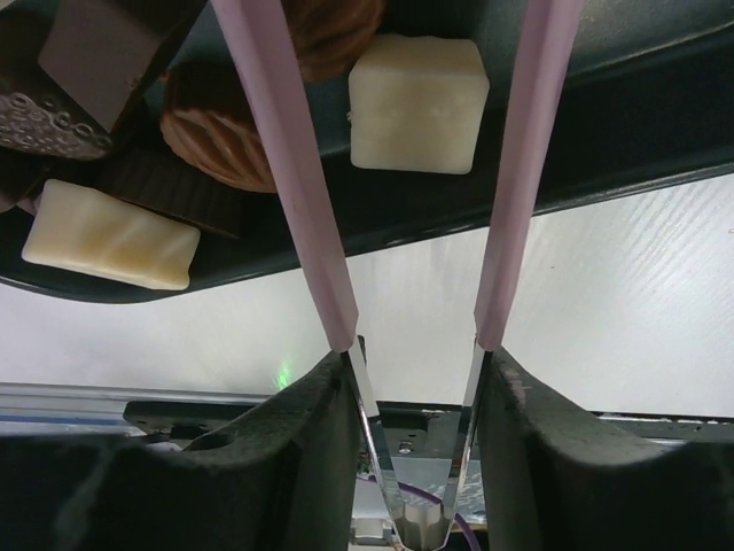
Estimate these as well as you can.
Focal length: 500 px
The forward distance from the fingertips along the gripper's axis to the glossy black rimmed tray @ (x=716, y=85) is 1.4 cm.
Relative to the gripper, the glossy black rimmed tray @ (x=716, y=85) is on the right.
